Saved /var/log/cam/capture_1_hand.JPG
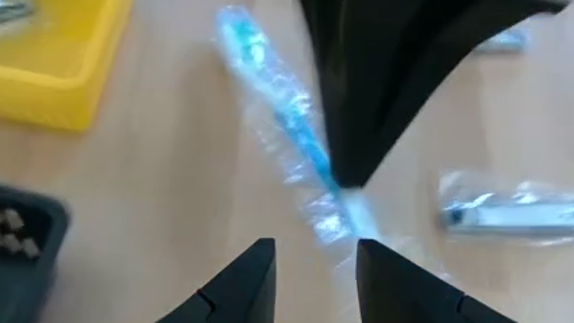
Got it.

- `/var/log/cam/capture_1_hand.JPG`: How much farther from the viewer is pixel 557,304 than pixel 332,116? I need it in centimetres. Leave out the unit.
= 7.6
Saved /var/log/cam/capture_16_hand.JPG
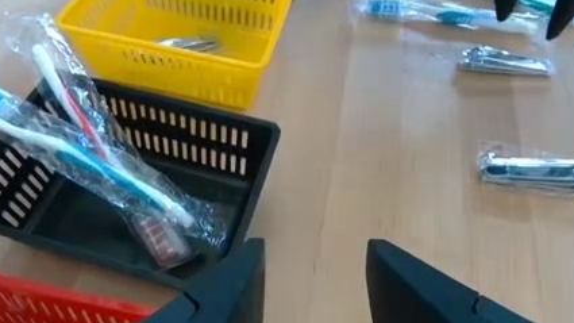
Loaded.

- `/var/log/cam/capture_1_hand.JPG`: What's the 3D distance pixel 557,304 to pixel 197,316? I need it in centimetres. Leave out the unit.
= 21.7
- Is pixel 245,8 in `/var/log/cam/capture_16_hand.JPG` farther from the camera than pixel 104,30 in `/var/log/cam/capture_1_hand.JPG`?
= yep
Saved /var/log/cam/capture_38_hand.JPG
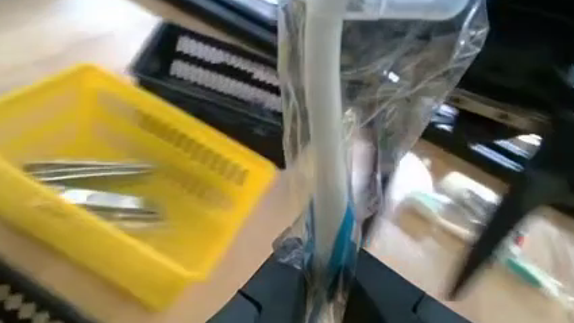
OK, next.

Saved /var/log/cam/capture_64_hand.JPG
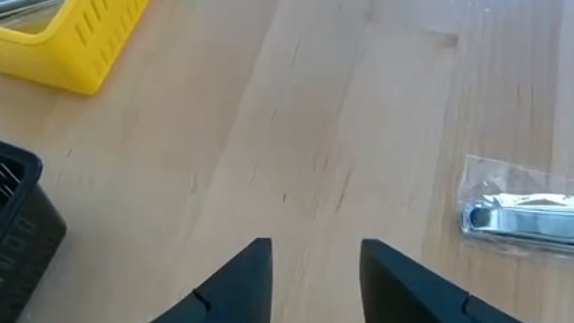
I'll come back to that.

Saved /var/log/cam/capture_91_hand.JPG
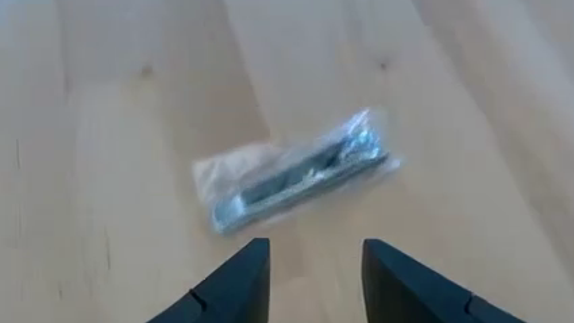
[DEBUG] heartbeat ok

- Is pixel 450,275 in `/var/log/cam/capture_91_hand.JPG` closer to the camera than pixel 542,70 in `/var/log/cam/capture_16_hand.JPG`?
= yep
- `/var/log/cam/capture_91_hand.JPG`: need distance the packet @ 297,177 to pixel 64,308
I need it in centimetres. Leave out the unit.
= 11.4
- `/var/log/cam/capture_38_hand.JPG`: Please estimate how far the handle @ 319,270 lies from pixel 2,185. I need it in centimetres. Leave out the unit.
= 19.5
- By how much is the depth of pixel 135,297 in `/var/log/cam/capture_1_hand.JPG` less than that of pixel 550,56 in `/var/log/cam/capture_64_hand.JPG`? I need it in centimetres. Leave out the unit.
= 3.7
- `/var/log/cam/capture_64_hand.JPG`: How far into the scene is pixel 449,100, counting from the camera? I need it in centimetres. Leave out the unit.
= 20.6
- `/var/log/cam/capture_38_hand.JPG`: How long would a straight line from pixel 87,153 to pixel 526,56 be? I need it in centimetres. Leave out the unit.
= 27.1
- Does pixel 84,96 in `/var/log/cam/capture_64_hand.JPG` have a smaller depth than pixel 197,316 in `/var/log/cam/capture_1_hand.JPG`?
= nope
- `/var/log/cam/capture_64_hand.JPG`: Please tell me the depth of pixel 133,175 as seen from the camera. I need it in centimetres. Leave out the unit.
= 19.8
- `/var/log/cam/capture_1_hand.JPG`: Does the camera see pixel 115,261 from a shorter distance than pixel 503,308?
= yep
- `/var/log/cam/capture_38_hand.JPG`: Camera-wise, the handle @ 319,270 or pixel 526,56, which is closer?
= handle @ 319,270
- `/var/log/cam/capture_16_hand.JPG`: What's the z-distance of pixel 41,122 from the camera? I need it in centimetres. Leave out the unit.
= 24.6
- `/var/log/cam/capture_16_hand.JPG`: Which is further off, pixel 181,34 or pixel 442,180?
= pixel 181,34
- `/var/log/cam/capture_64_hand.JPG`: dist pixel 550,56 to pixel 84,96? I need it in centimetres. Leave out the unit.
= 22.9
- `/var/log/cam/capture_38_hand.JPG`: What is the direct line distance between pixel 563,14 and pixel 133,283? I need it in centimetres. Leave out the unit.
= 22.5
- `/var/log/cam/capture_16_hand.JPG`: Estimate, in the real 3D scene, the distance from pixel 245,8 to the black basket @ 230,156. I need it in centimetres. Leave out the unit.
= 15.5
